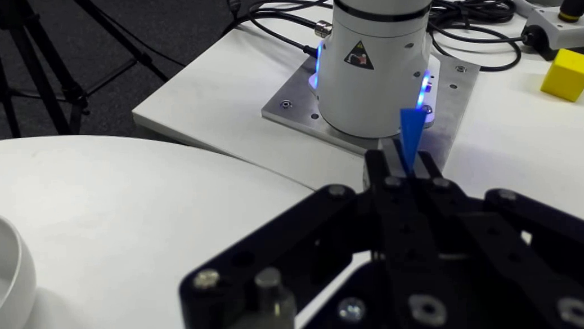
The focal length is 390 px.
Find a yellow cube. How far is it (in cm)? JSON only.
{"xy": [569, 75], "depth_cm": 55.0}
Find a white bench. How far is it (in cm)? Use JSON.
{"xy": [222, 88], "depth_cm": 59.0}
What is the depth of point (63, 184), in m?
0.462
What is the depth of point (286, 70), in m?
0.620
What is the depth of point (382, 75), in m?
0.442
